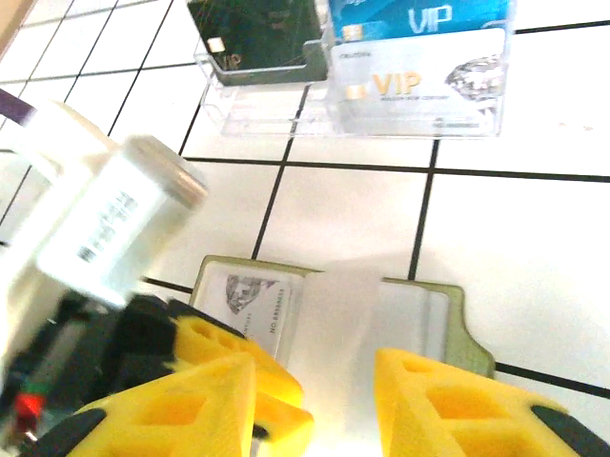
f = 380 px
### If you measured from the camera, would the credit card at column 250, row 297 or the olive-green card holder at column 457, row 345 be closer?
the olive-green card holder

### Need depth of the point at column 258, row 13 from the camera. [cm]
22.4 centimeters

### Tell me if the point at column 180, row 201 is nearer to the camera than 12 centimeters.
yes

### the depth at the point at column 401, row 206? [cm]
21.8 centimeters

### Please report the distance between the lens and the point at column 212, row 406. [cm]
6.5 centimeters

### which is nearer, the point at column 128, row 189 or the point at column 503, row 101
the point at column 128, row 189

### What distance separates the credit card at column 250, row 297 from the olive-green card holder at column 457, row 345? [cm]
11.6 centimeters

